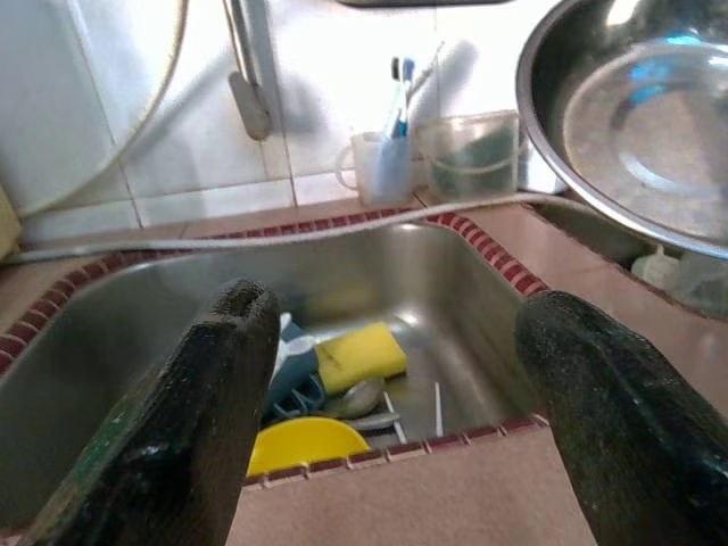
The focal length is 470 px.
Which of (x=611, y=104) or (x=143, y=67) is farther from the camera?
(x=143, y=67)

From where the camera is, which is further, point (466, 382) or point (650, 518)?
point (466, 382)

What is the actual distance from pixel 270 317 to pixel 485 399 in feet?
1.247

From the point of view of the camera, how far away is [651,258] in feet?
1.930

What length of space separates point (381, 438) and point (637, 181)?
1.102 ft

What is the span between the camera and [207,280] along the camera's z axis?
0.508 metres

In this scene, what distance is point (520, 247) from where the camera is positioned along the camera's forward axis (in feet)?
1.369

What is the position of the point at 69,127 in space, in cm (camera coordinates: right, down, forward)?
(-32.5, -16.1, 49.8)

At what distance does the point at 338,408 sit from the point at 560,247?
268mm

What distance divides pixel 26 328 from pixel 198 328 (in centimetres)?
39.2

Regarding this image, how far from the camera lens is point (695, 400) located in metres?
0.063

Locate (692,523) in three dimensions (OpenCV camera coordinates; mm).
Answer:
(40, 31, 56)

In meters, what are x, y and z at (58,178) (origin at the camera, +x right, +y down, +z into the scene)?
(-0.349, -0.109, 0.516)

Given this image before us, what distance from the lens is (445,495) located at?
0.657 ft

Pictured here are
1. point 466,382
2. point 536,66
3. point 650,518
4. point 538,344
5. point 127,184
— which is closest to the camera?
point 650,518

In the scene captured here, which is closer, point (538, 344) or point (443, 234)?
point (538, 344)

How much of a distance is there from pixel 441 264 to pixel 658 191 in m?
0.322

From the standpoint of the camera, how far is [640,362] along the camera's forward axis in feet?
0.230

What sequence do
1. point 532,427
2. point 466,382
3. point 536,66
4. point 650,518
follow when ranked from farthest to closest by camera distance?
point 466,382, point 532,427, point 536,66, point 650,518

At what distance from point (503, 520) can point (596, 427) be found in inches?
5.53

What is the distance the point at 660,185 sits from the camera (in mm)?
188

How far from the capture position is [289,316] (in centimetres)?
49.2

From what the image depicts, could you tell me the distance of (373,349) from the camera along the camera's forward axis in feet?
1.698
